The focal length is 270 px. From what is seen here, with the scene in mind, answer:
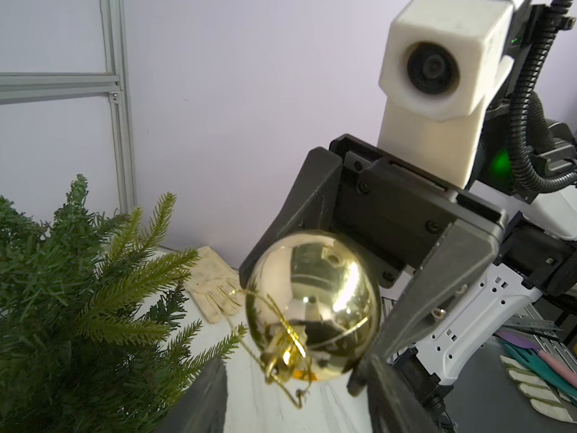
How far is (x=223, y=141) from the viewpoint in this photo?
69.4cm

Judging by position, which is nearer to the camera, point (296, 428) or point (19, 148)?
point (296, 428)

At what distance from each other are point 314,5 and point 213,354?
598 mm

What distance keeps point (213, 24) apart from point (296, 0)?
18.3cm

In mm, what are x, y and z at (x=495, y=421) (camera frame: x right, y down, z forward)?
(427, 395, 542)

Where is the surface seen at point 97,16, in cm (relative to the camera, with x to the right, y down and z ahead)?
(-40.1, -39.4, 59.7)

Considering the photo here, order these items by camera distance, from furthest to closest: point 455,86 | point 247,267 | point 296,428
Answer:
point 296,428 → point 247,267 → point 455,86

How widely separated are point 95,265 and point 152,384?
4.26 inches

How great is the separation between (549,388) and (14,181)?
119.7cm

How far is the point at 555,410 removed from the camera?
1.897 ft

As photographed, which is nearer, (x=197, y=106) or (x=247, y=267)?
(x=247, y=267)

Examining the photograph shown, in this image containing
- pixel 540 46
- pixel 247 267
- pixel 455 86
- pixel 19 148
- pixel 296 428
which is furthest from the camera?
pixel 19 148

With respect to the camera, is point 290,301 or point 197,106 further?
point 197,106

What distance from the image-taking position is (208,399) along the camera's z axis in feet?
0.252

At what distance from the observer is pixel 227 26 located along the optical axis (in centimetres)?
59.0

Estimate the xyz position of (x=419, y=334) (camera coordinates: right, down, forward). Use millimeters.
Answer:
(60, 50, 121)

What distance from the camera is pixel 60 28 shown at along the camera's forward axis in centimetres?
52.8

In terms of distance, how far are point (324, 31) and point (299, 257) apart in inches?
22.99

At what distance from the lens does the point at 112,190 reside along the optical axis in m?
0.759

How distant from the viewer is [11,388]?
0.174 metres

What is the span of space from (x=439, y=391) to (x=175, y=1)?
2.783 feet

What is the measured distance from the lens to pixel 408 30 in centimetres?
8.8

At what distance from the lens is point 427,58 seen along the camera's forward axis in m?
0.091
